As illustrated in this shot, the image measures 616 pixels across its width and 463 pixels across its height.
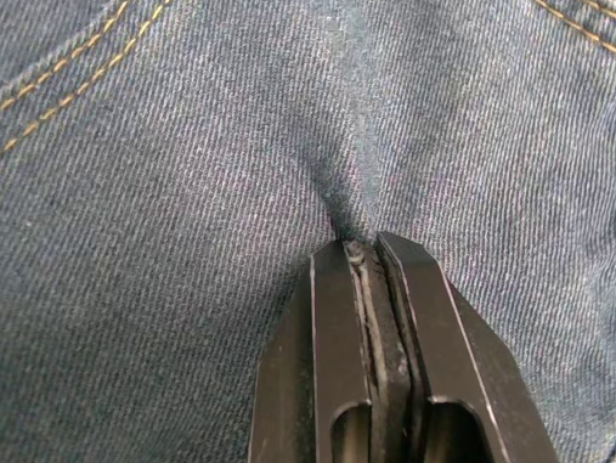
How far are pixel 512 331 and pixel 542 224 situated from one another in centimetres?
2.3

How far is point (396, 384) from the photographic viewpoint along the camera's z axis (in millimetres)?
61

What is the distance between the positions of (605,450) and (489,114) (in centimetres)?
7.1

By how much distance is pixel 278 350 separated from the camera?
0.063 meters

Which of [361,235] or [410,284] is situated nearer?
[410,284]

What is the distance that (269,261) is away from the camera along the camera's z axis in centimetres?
9.0

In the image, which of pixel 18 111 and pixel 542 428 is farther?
pixel 18 111

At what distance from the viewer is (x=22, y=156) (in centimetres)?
8.1

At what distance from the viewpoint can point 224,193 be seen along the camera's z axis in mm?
89

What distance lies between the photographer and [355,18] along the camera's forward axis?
97 millimetres

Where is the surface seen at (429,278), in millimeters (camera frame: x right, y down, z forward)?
(19, 7, 73)

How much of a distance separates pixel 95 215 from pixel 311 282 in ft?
0.130

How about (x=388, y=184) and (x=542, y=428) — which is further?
(x=388, y=184)

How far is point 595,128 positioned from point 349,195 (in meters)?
0.056

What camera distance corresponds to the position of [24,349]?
77 mm

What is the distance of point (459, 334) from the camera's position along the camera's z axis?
0.208ft

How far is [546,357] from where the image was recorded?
0.093 meters

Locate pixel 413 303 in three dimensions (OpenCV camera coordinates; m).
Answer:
(0.015, 0.010, 0.067)

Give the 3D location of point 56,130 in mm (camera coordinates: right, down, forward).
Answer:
(-43, -17, 82)

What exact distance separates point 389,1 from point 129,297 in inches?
3.08

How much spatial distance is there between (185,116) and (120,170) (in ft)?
0.049
